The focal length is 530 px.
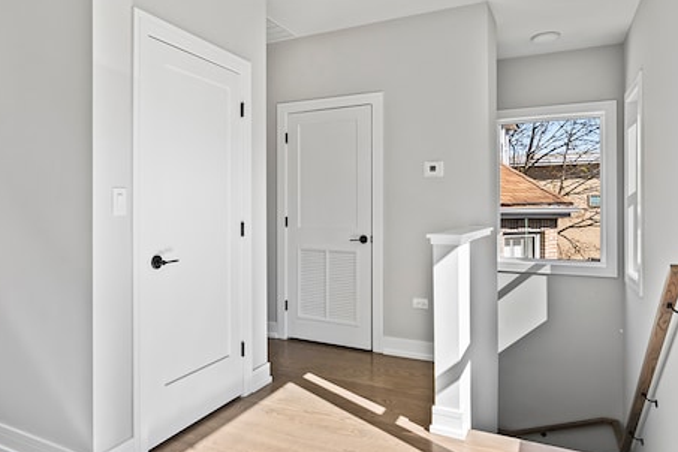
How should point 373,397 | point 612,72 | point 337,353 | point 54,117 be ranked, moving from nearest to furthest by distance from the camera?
point 54,117 → point 373,397 → point 337,353 → point 612,72

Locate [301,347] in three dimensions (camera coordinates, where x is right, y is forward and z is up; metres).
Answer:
(-0.31, 4.36, -0.99)

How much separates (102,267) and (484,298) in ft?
9.06

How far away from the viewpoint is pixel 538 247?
5.46 m

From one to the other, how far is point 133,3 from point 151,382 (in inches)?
69.9

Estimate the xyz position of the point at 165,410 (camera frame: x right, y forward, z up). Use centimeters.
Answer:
(-86, 260, -92)

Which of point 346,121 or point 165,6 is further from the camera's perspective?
point 346,121

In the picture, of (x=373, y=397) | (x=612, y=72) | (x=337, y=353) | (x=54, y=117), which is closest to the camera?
(x=54, y=117)

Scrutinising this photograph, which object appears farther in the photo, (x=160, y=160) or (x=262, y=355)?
(x=262, y=355)

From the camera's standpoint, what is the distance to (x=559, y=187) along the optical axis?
17.7 ft

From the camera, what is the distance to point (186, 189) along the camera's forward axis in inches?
107

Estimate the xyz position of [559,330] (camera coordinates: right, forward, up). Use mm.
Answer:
(2049, 5250, -969)

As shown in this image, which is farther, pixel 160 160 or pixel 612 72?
pixel 612 72

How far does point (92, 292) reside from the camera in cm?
214

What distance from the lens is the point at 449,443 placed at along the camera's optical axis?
270 cm

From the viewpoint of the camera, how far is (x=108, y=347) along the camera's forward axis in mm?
2233

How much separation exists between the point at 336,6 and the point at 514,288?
10.4 ft

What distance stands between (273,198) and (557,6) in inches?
105

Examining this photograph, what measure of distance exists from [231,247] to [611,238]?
12.1ft

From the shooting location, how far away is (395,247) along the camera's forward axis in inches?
166

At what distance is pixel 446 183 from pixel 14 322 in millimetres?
2954

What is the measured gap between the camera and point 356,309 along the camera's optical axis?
4358 mm

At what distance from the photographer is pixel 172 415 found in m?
2.65
